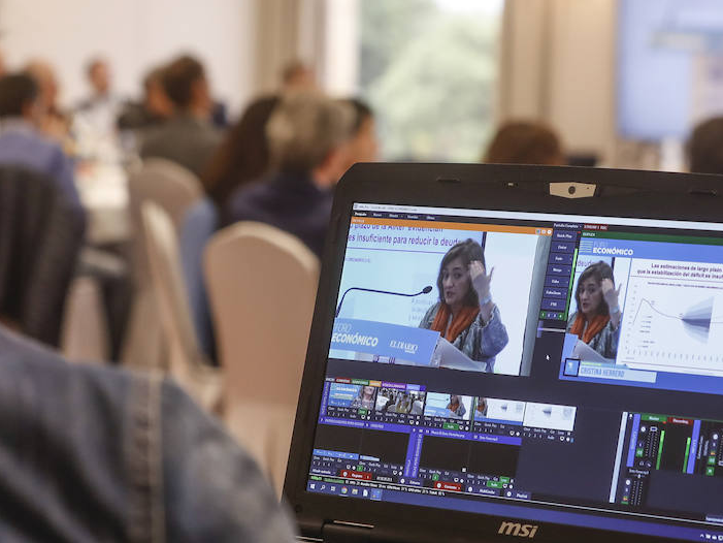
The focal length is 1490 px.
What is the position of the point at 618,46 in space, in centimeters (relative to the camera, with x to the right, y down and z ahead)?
(125, -109, 722)

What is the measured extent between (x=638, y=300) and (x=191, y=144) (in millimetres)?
5176

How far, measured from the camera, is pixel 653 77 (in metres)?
7.11

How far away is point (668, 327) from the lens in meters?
1.21

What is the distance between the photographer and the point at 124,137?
749 cm

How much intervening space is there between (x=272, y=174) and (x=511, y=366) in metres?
3.14

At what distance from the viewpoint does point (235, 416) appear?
405cm

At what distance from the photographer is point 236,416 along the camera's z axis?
4.05 m

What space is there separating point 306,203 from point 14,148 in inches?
63.5

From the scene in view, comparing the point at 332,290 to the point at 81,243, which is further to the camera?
the point at 81,243

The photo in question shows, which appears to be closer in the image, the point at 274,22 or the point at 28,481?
the point at 28,481

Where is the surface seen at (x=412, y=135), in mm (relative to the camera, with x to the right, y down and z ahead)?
(329, -882, 9717)

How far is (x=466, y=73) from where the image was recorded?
30.7 feet

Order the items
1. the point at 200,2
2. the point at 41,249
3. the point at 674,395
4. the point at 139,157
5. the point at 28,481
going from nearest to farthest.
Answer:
the point at 28,481 → the point at 674,395 → the point at 41,249 → the point at 139,157 → the point at 200,2

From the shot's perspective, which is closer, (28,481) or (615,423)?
(28,481)

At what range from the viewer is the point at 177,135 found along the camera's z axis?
631cm

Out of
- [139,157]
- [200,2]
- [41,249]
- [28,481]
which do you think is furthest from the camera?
[200,2]

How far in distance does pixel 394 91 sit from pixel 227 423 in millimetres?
6020

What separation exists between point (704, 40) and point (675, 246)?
5.83 m

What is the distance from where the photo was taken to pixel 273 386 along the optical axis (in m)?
3.95

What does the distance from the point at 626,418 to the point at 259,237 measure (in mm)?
2580

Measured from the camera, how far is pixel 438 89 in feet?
31.4

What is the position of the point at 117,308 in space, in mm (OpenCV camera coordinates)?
(-972, 146, 5975)
